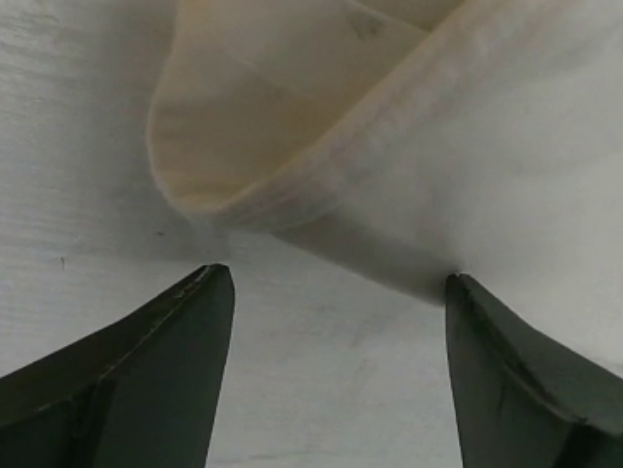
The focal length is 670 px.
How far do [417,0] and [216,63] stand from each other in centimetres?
4.1

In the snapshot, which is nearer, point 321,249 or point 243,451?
point 321,249

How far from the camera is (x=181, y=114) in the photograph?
13.3 centimetres

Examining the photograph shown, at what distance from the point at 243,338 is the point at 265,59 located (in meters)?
0.080

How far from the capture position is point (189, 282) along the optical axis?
0.134m

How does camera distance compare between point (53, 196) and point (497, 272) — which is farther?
point (497, 272)

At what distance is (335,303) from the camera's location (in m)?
0.175

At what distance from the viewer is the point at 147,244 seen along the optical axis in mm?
156

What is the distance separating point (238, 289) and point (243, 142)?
4.6cm

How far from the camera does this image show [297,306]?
17.4 centimetres

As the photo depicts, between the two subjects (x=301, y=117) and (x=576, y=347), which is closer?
(x=301, y=117)

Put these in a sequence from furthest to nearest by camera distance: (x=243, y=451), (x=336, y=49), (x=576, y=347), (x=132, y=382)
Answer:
(x=243, y=451)
(x=576, y=347)
(x=336, y=49)
(x=132, y=382)

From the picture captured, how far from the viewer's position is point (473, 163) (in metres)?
0.145

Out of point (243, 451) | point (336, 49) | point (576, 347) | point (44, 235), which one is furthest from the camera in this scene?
point (243, 451)

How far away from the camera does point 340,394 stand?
0.649 feet

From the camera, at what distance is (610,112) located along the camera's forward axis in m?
0.142

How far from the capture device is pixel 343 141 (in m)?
0.120

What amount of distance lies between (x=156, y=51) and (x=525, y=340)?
0.280 feet

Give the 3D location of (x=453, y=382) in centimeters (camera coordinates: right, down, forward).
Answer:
(2.9, 3.0, 13.3)

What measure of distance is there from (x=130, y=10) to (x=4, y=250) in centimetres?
6.3

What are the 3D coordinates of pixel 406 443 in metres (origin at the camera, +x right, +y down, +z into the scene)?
(0.031, 0.068, 0.217)

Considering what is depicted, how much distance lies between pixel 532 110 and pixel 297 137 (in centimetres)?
5.0

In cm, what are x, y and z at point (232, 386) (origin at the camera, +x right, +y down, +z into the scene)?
(-2.2, 4.2, 18.9)
